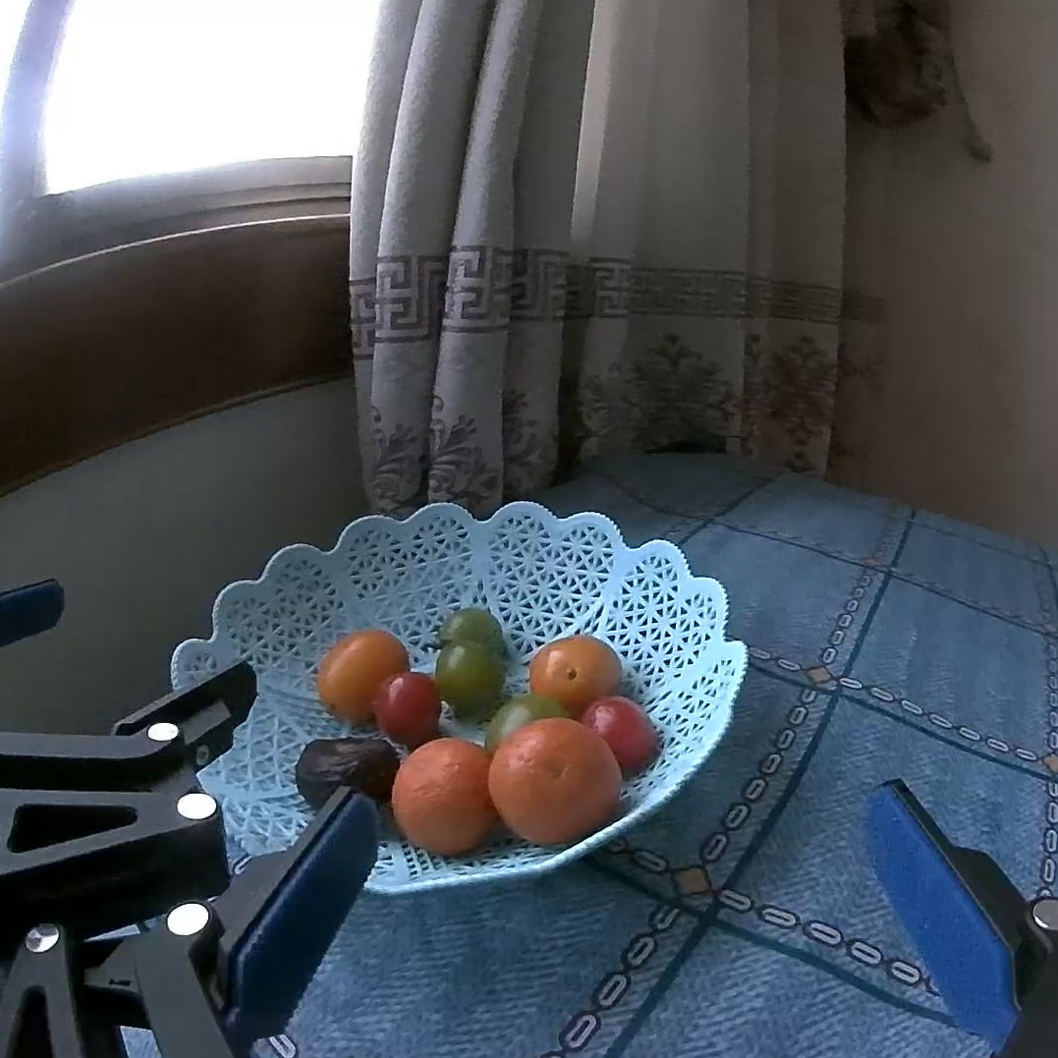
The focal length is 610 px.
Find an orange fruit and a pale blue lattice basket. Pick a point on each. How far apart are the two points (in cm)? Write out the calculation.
Orange fruit: at (551, 773), depth: about 16.7 cm
Pale blue lattice basket: at (551, 578), depth: about 29.8 cm
Gap in the image plane: about 6.5 cm
Depth gap = 29.8 - 16.7 = 13.1 cm
Distance = sqrt(gap in the image plane^2 + depth gap^2) = sqrt(6.5^2 + 13.1^2) = 14.6 cm
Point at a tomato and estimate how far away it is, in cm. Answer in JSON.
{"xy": [409, 697], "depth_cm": 22.1}
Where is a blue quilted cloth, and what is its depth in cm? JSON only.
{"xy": [709, 1022], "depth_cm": 14.4}
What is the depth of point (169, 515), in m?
0.284
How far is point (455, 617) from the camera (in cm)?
26.8
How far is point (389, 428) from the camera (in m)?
0.313
